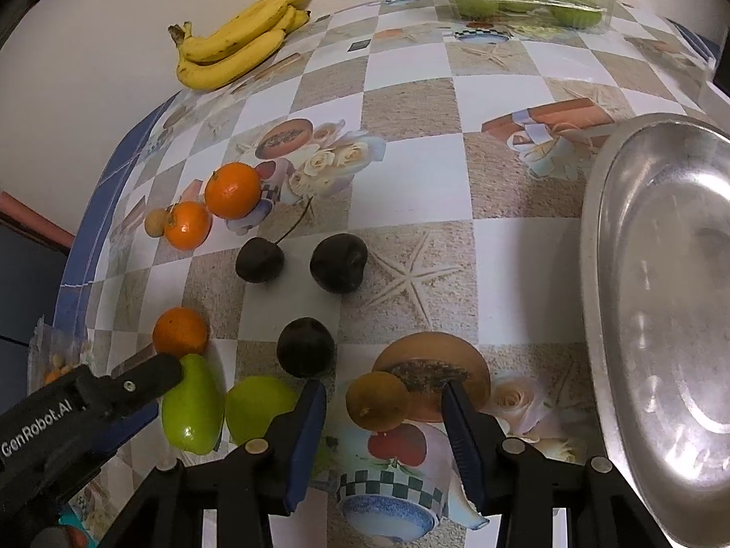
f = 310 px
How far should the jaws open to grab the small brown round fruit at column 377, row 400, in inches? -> Approx. 1.0 inches
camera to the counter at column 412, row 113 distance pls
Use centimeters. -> Approx. 17.2 centimeters
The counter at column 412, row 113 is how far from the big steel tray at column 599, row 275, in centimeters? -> Approx. 15.3 centimeters
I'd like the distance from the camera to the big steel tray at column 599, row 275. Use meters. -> Approx. 0.092 meters
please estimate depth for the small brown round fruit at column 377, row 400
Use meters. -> Approx. 0.113 meters
